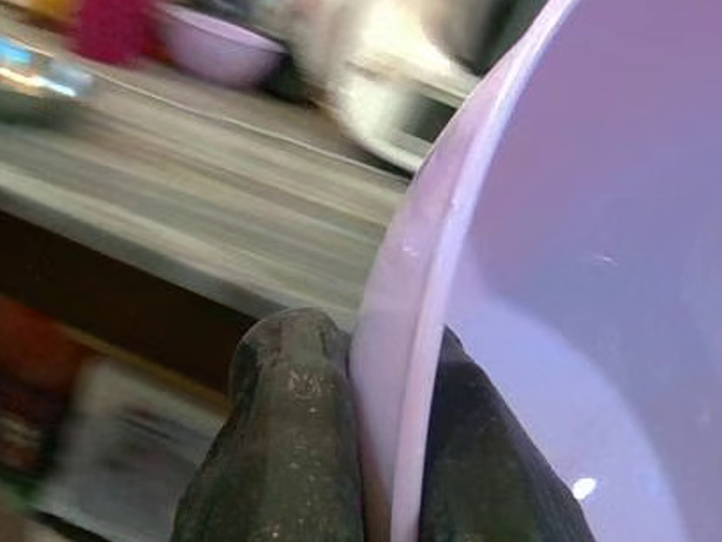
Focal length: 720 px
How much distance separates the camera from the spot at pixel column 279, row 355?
About 75 millimeters from the camera.
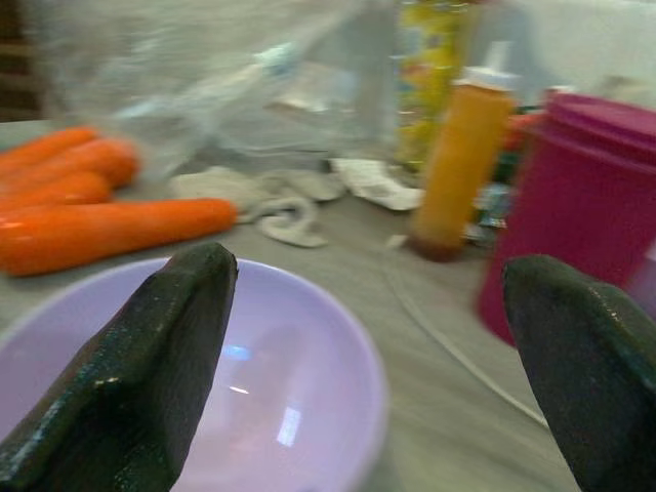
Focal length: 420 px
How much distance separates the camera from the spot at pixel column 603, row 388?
About 65 millimeters from the camera.
